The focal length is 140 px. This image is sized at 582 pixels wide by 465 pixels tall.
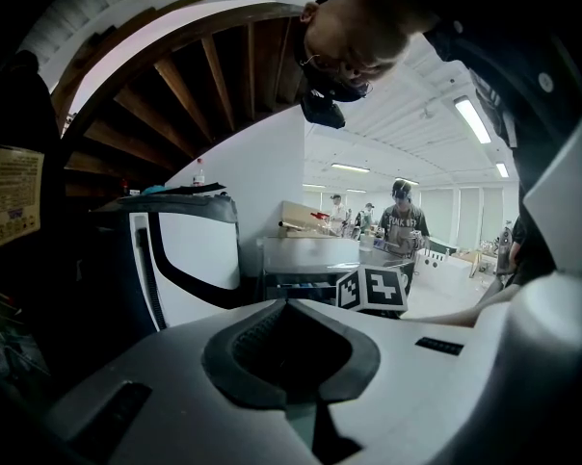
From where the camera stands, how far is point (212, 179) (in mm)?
1514

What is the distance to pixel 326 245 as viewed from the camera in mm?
737

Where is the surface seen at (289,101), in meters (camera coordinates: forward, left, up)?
(1.427, 0.007, 1.633)

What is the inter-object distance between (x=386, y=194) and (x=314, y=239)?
6.231 meters

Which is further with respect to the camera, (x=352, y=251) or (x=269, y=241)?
(x=269, y=241)

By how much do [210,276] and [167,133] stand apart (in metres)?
1.237

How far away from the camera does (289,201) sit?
71.20 inches

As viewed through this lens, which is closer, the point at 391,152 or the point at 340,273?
the point at 340,273

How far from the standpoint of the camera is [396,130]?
193.1cm

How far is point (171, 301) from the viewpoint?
394mm

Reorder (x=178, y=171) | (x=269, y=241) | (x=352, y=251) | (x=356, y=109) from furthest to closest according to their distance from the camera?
(x=356, y=109) > (x=178, y=171) > (x=269, y=241) > (x=352, y=251)

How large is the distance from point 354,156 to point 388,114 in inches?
70.67

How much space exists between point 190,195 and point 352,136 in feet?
10.066

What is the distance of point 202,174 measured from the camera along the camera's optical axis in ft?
2.271

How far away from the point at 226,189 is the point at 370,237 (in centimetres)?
157.0

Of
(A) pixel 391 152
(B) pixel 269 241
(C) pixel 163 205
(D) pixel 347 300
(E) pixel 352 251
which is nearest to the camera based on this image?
(D) pixel 347 300

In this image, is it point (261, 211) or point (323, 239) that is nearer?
point (323, 239)

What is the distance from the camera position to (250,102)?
107.5 cm

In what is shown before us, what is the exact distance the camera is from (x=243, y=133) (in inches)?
57.78

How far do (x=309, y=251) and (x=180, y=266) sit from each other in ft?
1.609

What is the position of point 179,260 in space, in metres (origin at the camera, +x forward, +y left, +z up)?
(0.405, 0.367, -0.095)

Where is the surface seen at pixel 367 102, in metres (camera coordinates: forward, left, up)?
(1.451, -1.074, 1.783)

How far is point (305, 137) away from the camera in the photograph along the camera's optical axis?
2.475 m
